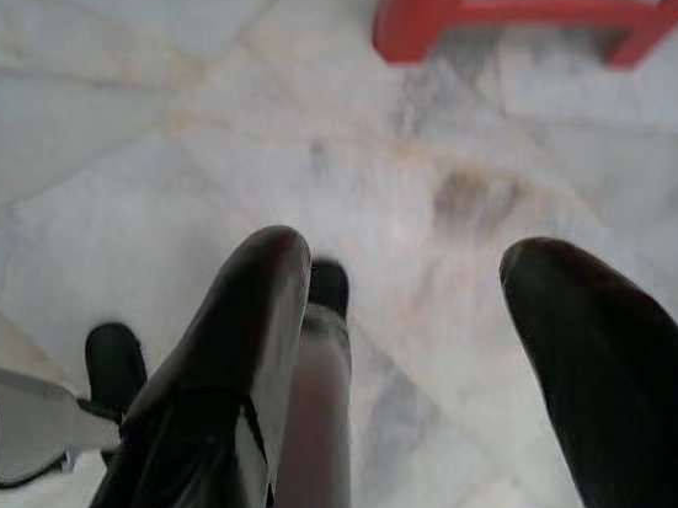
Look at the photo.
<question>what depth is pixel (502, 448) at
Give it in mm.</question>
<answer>656 millimetres</answer>
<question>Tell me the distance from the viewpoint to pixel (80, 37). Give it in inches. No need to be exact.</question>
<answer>25 inches</answer>
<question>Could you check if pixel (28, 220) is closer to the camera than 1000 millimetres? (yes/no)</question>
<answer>yes</answer>
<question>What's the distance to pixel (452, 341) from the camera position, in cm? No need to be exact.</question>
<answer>65 centimetres</answer>
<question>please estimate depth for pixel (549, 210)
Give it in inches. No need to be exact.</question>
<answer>25 inches</answer>
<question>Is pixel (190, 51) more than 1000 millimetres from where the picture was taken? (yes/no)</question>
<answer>no</answer>
